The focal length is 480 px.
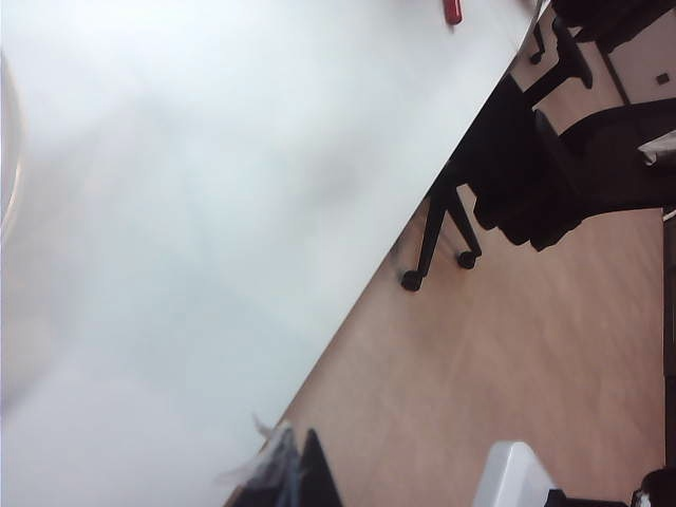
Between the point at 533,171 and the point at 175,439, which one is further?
the point at 533,171

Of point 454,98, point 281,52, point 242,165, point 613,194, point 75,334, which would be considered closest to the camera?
point 75,334

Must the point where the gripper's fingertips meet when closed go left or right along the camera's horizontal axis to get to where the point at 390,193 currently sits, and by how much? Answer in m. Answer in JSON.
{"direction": "right", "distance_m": 0.044}

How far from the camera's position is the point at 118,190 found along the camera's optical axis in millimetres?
229

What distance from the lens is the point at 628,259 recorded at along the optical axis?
331.5cm

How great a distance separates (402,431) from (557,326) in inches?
48.06

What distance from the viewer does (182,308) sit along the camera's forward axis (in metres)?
0.237

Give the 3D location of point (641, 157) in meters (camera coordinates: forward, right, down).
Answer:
(1.216, 0.743, -0.245)

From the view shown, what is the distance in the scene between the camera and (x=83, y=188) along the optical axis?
218 mm

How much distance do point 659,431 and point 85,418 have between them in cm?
346.7

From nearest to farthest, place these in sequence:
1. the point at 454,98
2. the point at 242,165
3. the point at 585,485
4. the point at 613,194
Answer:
the point at 242,165 < the point at 454,98 < the point at 613,194 < the point at 585,485

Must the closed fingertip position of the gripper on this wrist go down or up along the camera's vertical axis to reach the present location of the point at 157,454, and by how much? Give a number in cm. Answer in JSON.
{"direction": "down", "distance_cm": 5.0}

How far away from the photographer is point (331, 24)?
388 mm

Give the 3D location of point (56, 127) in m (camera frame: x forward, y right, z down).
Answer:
(0.216, -0.130, -0.057)

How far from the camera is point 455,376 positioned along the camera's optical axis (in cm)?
158.2

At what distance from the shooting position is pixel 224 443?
9.27 inches

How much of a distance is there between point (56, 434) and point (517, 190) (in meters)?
1.210

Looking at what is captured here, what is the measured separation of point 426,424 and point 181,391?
1.305 meters

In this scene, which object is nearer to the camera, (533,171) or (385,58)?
(385,58)

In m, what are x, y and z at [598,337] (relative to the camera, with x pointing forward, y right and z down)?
(2.559, 1.334, 0.439)

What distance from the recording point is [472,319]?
1743 mm

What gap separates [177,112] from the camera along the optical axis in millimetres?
262

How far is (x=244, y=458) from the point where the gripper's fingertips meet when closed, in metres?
0.165

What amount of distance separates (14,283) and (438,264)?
1556mm

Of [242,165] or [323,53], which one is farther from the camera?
[323,53]

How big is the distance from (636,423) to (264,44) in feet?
9.930

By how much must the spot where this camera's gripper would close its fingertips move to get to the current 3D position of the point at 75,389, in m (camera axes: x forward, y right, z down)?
(0.101, -0.101, 0.017)
